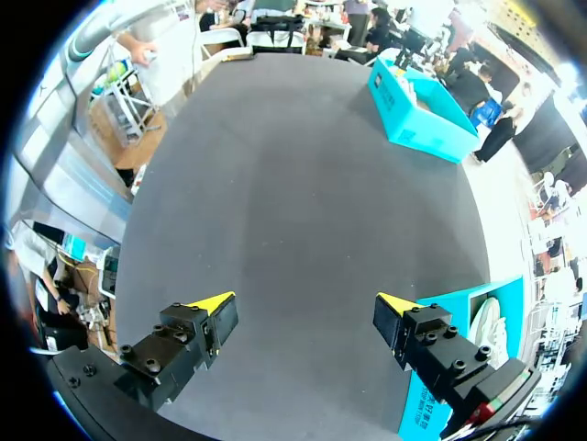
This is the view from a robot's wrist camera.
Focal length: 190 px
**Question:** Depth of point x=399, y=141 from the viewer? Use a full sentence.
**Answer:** Along the camera's viewing axis, point x=399, y=141 is 0.461 m out.

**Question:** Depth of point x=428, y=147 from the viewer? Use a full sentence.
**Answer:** Along the camera's viewing axis, point x=428, y=147 is 0.457 m out.

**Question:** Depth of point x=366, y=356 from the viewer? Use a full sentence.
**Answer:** Along the camera's viewing axis, point x=366, y=356 is 0.282 m out.

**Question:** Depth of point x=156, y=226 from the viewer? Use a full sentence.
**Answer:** Along the camera's viewing axis, point x=156, y=226 is 0.315 m out.

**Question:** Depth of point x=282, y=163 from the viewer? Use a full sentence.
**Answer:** Along the camera's viewing axis, point x=282, y=163 is 0.398 m out.

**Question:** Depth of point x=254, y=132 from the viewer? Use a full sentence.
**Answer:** Along the camera's viewing axis, point x=254, y=132 is 0.422 m out.

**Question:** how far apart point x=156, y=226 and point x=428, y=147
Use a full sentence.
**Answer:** Point x=156, y=226 and point x=428, y=147 sit about 0.730 m from each other.

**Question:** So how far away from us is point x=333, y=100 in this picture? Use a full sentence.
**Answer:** From the viewpoint of this photo, point x=333, y=100 is 0.507 m away.

